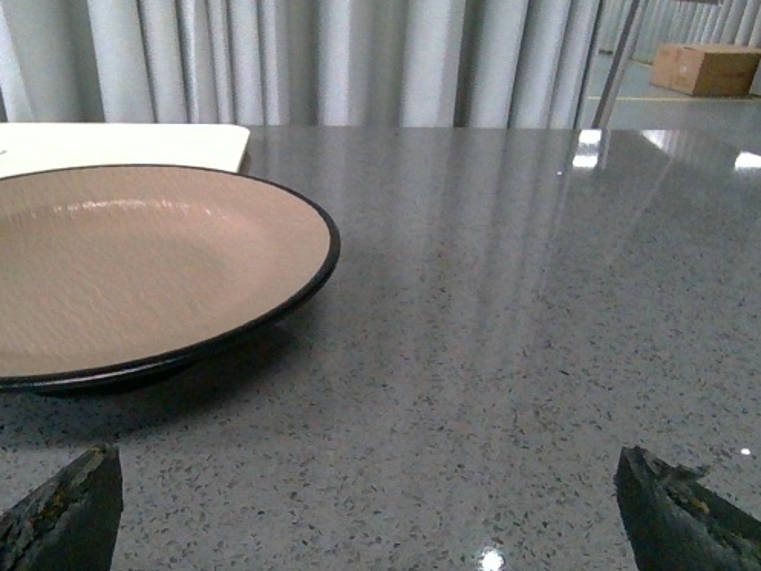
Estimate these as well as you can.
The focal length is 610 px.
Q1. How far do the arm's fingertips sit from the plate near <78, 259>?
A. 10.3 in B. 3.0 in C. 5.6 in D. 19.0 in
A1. A

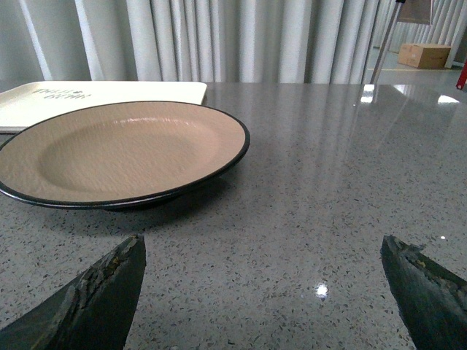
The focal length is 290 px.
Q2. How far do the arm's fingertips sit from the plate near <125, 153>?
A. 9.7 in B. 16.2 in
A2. A

